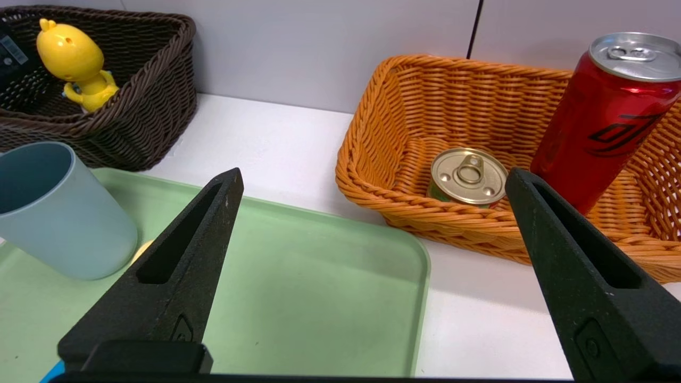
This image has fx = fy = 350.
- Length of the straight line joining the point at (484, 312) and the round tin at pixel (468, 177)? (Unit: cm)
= 10.9
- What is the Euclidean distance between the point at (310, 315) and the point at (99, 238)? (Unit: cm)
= 17.7
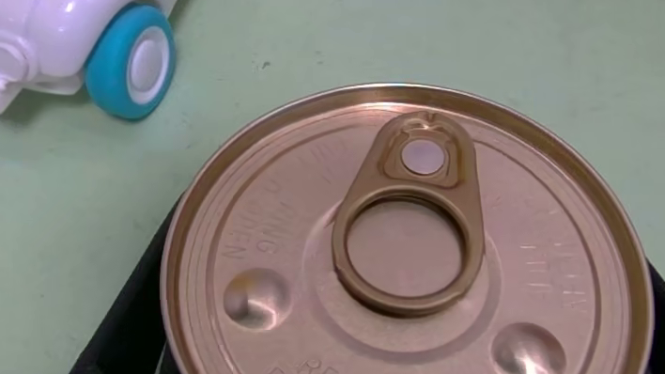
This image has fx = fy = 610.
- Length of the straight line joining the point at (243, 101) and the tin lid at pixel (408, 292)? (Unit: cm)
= 7.8
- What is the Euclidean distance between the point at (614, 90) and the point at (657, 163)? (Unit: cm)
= 2.1
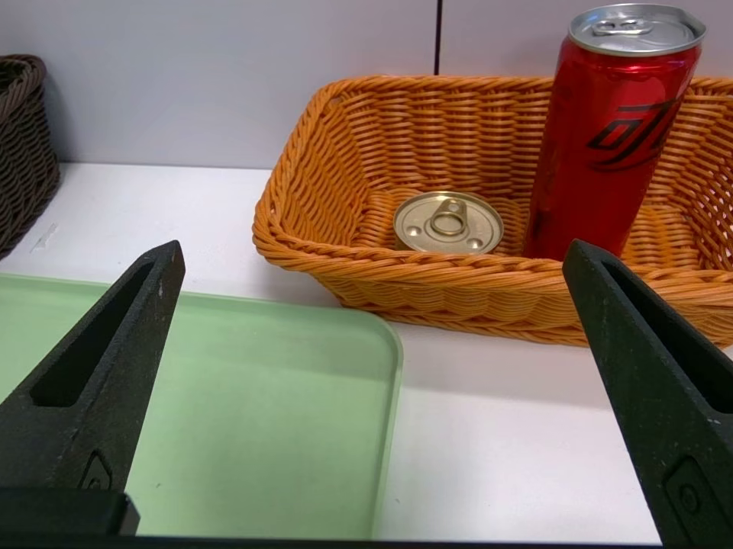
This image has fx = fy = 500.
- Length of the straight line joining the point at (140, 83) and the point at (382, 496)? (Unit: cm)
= 37.2
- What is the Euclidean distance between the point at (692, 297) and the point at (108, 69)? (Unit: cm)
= 43.5
